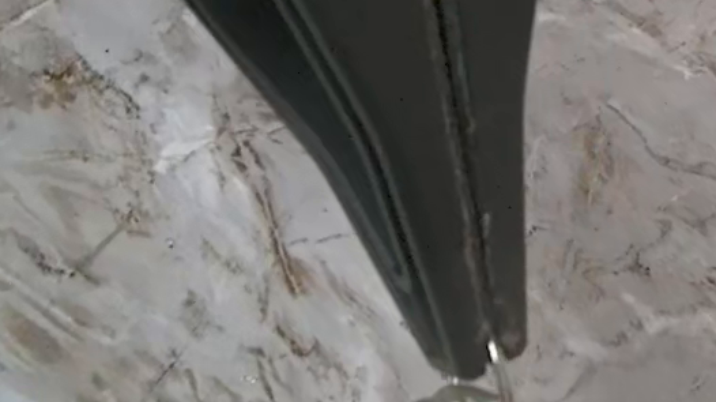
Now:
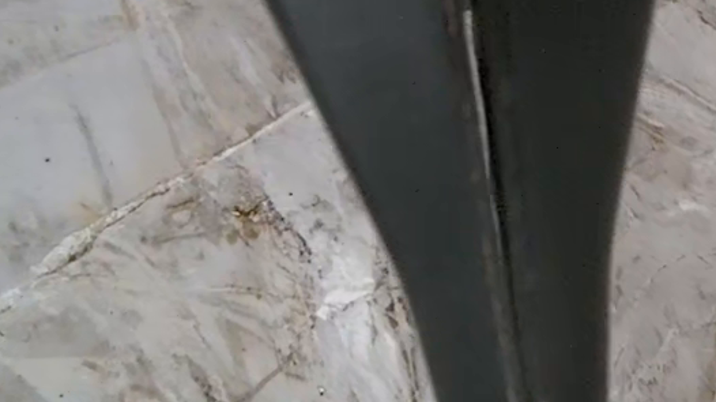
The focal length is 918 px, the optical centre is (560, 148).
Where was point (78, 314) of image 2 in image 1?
out of view
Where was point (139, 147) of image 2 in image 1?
out of view
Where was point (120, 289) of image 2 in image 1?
out of view
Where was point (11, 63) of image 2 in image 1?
out of view
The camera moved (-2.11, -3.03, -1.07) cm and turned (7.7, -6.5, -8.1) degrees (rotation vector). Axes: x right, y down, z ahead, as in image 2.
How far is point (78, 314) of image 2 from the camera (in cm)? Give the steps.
In image 1: out of view, so can't triangulate
Depth by eye: about 37.1 cm
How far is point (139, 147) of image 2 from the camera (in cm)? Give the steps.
In image 1: out of view, so can't triangulate
Depth by eye: about 43.3 cm
